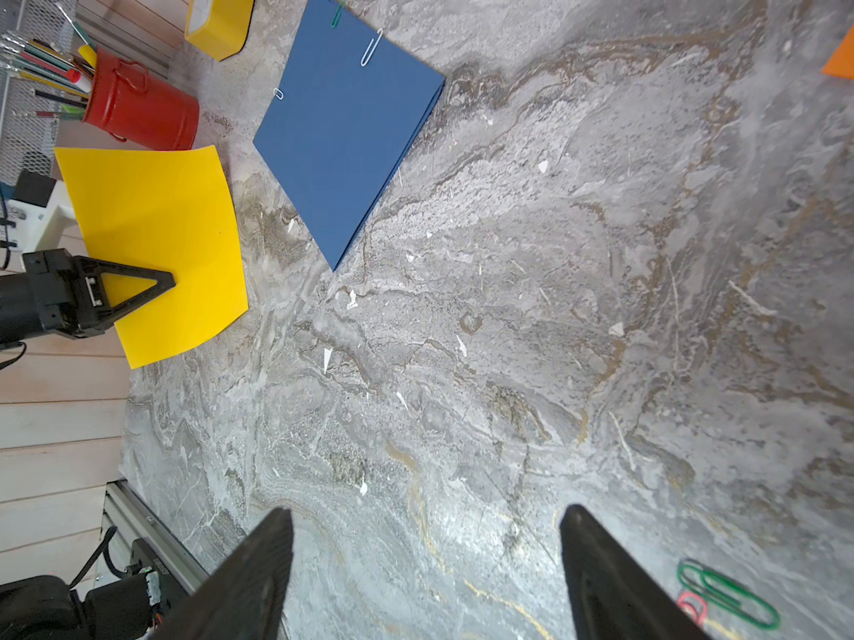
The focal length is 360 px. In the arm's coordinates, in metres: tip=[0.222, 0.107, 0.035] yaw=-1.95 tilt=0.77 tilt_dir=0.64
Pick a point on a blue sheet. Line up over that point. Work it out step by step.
Blue sheet: pixel (336, 134)
Going straight down, the gripper lands at: (571, 417)
Offset right in the image ≈ -0.208 m
Offset up in the image ≈ 0.177 m
Image right, in the arm's axes = (cos(yaw), sin(yaw)) = (cos(-1.95), sin(-1.95)) = (-0.370, -0.929)
Image up, in the arm's axes = (-sin(yaw), cos(yaw)) = (0.929, -0.370)
Move = offset right × image right + offset up × image up = -0.208 × (-0.370, -0.929) + 0.177 × (0.929, -0.370) = (0.241, 0.128) m
New position = tip + move = (0.222, 0.107) + (0.241, 0.128) = (0.463, 0.235) m
Distance to move = √(0.241² + 0.128²) = 0.273 m
Lined up already (within 0.02 m)? 0.273 ≥ 0.02, so no
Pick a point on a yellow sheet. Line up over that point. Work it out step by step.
Yellow sheet: pixel (151, 199)
Going straight down, the gripper lands at: (571, 417)
Offset right in the image ≈ -0.412 m
Offset up in the image ≈ 0.139 m
Image right, in the arm's axes = (cos(yaw), sin(yaw)) = (cos(-1.95), sin(-1.95)) = (-0.370, -0.929)
Image up, in the arm's axes = (-sin(yaw), cos(yaw)) = (0.929, -0.370)
Move = offset right × image right + offset up × image up = -0.412 × (-0.370, -0.929) + 0.139 × (0.929, -0.370) = (0.282, 0.331) m
New position = tip + move = (0.222, 0.107) + (0.282, 0.331) = (0.504, 0.438) m
Distance to move = √(0.282² + 0.331²) = 0.435 m
Lined up already (within 0.02 m)? 0.435 ≥ 0.02, so no
